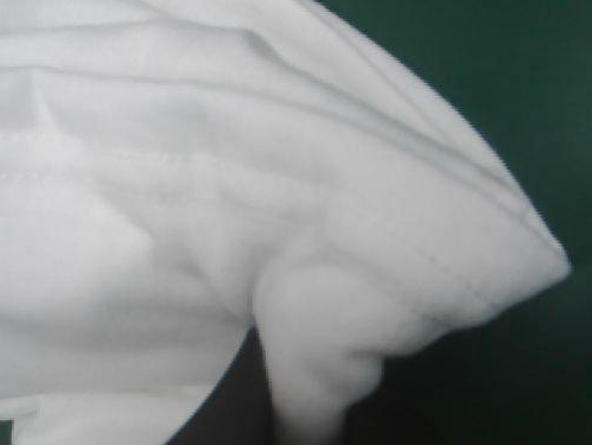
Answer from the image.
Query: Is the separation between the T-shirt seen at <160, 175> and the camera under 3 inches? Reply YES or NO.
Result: NO.
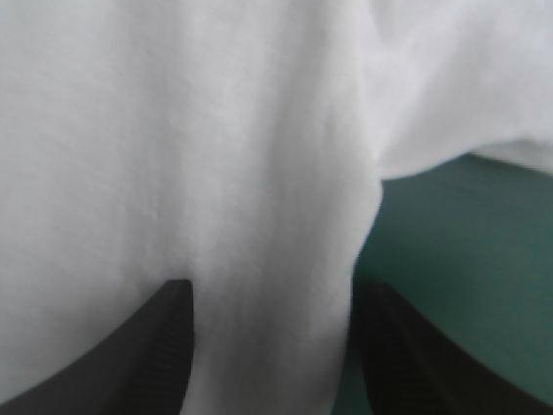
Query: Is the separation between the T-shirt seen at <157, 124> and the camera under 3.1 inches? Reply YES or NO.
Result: NO.
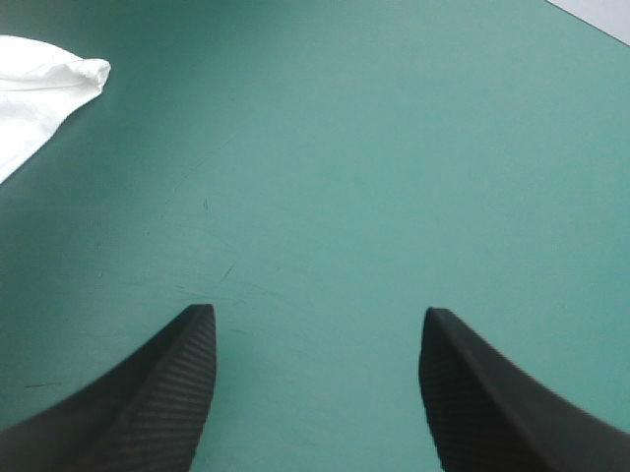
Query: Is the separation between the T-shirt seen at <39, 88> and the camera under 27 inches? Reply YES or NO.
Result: YES.
